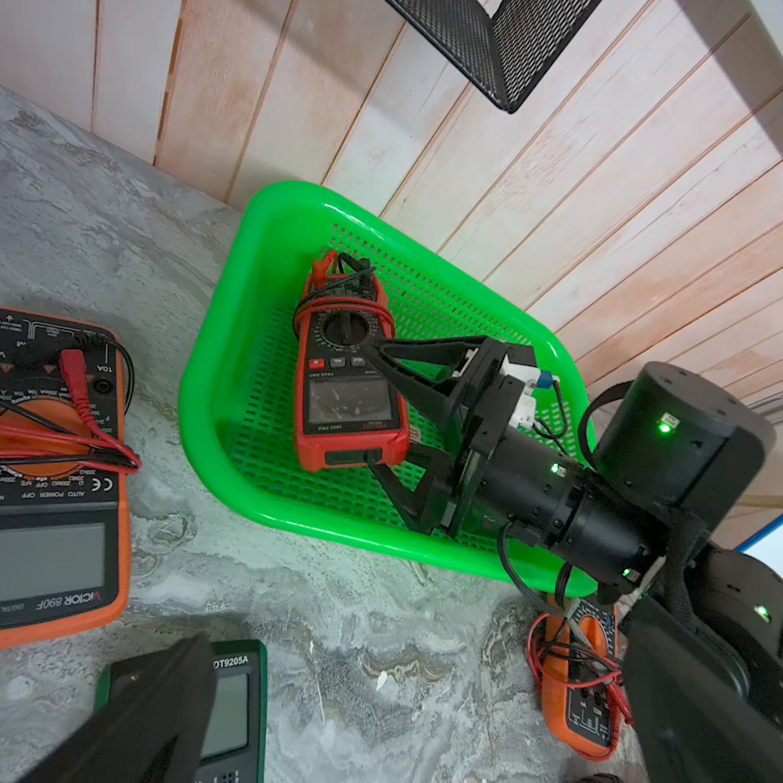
Need the left-right offset of the single green basket @ 211,379 wrt the fingertips. Roughly is fine.
Left by 12 centimetres
how much further does the gripper need to advance to be level with the single green basket @ 211,379
Roughly is fine.
17 centimetres
